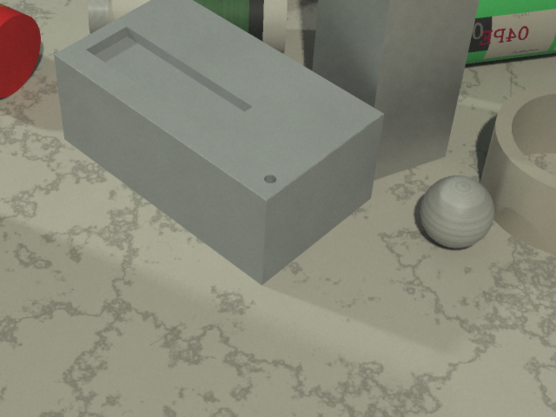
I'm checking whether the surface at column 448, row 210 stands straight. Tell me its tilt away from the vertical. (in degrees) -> 42 degrees
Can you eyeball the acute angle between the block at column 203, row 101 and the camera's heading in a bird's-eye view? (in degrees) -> 50 degrees
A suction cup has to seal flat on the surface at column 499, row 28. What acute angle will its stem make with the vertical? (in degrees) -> 72 degrees
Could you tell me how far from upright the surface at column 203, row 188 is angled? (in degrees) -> 0 degrees
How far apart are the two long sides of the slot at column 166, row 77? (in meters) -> 0.03 m
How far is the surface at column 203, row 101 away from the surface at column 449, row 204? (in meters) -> 0.15 m
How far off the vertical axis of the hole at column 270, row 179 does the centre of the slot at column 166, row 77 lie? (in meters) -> 0.10 m
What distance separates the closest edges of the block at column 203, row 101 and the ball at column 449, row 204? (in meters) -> 0.03 m
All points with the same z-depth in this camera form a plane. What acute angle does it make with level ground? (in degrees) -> 44 degrees
